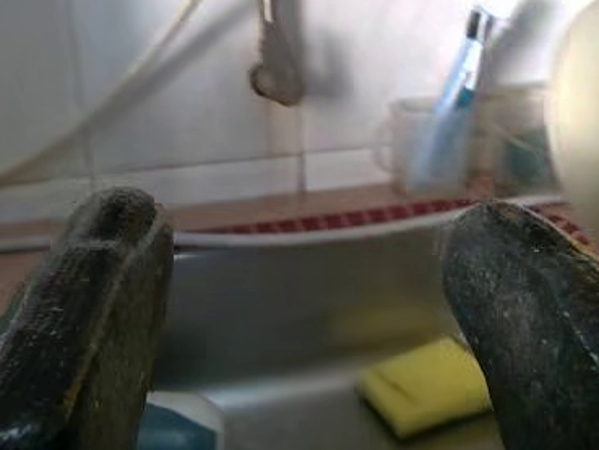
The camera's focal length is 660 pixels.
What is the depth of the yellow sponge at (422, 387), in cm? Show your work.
Real span ≈ 6.6 cm
Opposite edges: (410, 352), (435, 424)
Span in the image = √((435 - 410)² + (424 - 352)²) = 76 px
Distance from the camera = focal length × real span / span in the image = 660 × 6.6 / 76 = 57.3 cm
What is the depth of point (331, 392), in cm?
56.1
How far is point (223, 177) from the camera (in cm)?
60.3
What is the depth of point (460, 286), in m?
0.101
